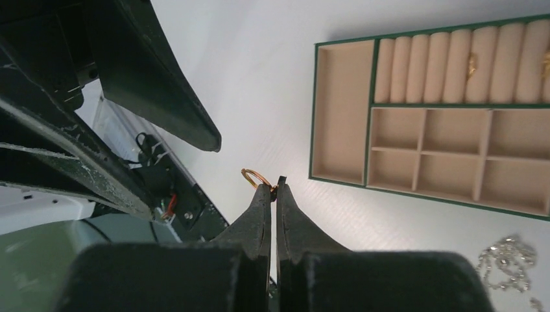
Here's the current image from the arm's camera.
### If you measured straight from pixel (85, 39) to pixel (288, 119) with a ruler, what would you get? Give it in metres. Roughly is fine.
about 0.25 metres

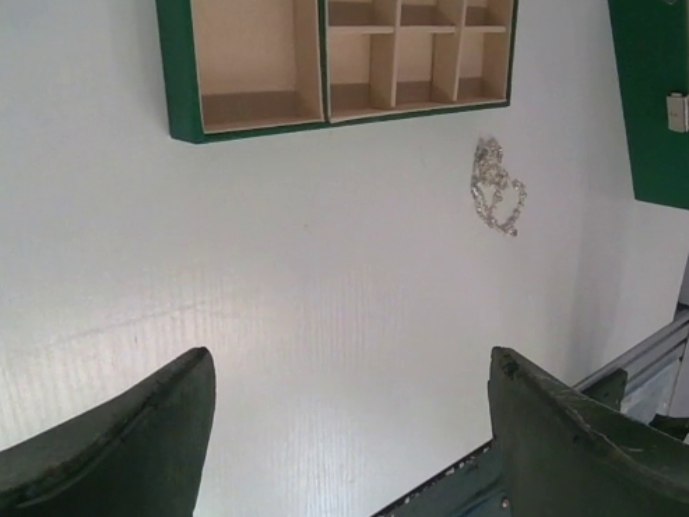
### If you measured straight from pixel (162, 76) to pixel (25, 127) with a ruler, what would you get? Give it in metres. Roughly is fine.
about 0.06 metres

